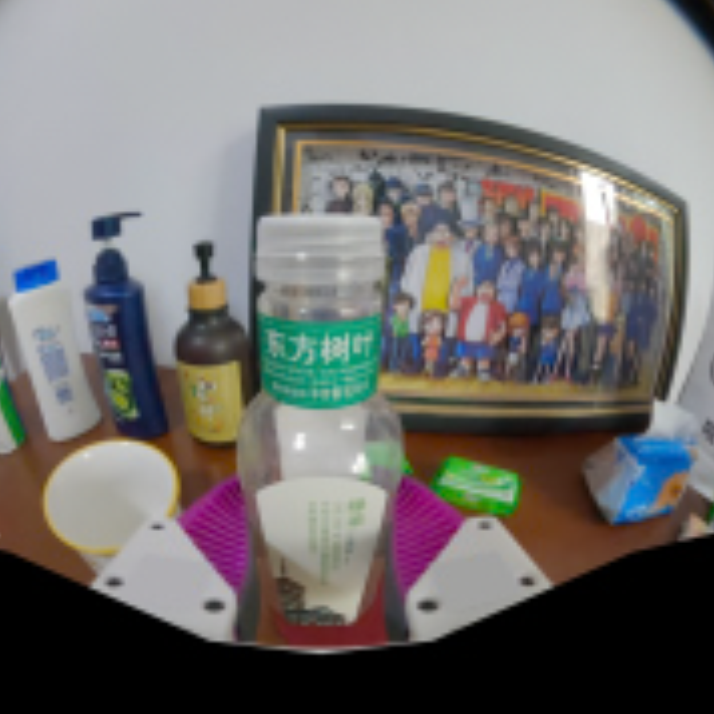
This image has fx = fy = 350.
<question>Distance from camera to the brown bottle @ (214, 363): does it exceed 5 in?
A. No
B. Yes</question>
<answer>B</answer>
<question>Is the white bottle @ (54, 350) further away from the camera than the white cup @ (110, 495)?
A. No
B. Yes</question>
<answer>B</answer>
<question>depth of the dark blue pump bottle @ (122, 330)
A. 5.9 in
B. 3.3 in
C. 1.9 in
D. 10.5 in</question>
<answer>D</answer>
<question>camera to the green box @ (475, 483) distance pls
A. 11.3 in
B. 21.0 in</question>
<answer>A</answer>
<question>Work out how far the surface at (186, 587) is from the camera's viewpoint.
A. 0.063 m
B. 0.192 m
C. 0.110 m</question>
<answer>A</answer>
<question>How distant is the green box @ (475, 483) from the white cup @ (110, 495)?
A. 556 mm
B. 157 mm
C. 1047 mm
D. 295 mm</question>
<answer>D</answer>
